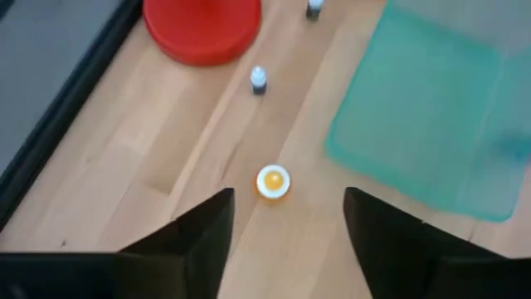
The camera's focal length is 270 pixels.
the orange-capped bottle located at (273,181) left/right from fingers (cm)	left by 0.5
TCP approach distance the orange-capped bottle located at (273,181) (cm)	17.5
